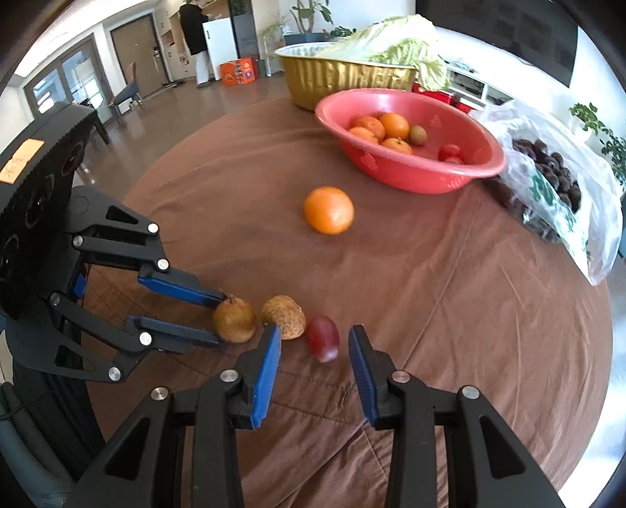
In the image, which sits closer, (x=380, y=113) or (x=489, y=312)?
(x=489, y=312)

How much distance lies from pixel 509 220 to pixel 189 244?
312 mm

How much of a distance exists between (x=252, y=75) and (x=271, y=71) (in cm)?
27.1

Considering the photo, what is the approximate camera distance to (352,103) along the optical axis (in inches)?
8.90

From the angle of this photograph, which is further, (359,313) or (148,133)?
(148,133)

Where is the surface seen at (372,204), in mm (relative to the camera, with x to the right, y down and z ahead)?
(51, -58, 197)

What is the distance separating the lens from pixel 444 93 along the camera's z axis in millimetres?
1299

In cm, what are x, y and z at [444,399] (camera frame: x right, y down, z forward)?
(4.7, 4.6, 6.7)

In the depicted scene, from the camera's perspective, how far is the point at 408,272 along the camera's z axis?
0.16 metres

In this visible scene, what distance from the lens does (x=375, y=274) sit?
0.16 m

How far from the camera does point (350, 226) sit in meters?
0.18

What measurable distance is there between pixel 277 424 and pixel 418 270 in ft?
0.45

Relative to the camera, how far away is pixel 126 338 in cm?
9.2

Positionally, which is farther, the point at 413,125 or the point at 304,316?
the point at 413,125

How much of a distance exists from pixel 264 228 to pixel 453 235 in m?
0.16

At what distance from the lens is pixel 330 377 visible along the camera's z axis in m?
0.13

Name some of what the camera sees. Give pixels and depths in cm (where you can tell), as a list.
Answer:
- person [196, 39]
- gold foil tray [344, 82]: 23.9 cm
- red fruit [323, 338]: 12.7 cm
- orange [329, 210]: 16.0 cm
- red bowl [411, 176]: 16.9 cm

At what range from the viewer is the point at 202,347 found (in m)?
0.13
